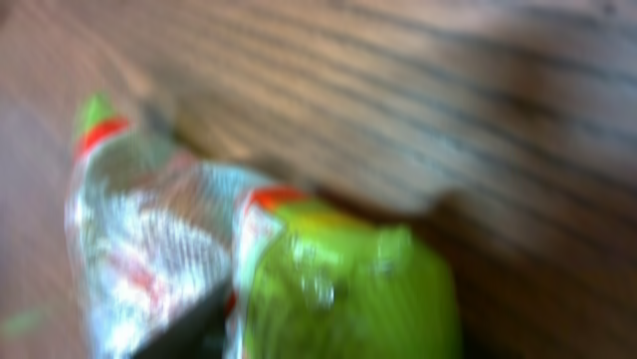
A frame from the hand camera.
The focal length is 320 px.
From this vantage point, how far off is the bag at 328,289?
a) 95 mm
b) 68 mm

b) 68 mm

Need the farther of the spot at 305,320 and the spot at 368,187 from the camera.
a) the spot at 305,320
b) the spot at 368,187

b) the spot at 368,187

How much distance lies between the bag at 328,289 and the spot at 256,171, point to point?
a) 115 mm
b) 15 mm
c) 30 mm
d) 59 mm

d) 59 mm

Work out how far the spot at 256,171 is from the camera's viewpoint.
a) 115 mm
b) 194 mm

a) 115 mm

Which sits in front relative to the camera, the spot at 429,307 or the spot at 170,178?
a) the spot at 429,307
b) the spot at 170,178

a) the spot at 429,307

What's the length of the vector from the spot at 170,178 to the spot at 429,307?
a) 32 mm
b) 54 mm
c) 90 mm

c) 90 mm

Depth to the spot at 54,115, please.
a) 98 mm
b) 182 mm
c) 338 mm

b) 182 mm

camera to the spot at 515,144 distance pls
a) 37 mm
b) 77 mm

b) 77 mm

